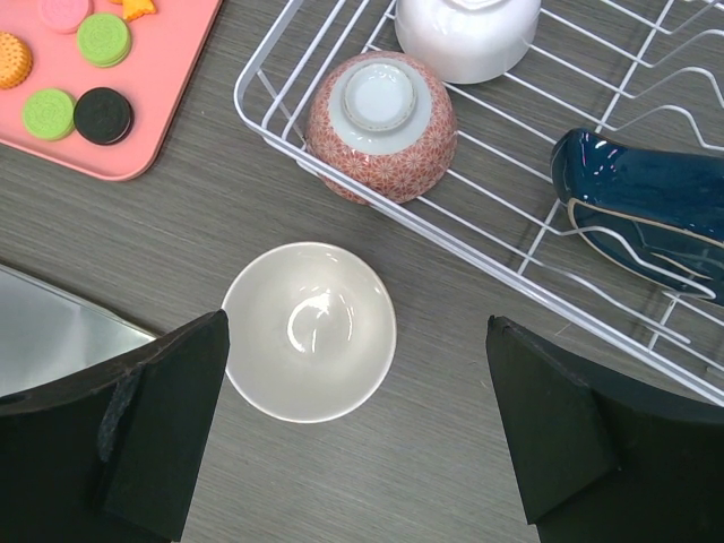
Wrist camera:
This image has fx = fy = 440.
Operator: For my lab report, what is the width of the black cookie at pixel (104, 113)?
[A] 2.4 centimeters
[B] 1.6 centimeters
[C] 3.4 centimeters
[D] 5.0 centimeters
Robot: [D] 5.0 centimeters
Operator: How far away from the viewer does the blue dish sit?
[A] 39.3 centimeters
[B] 67.3 centimeters
[C] 13.4 centimeters
[D] 23.0 centimeters
Robot: [D] 23.0 centimeters
Operator: need distance the blue dish at pixel (660, 198) to the orange flower cookie at pixel (18, 57)
[A] 79.8 centimeters
[B] 48.1 centimeters
[C] 132.3 centimeters
Robot: [B] 48.1 centimeters
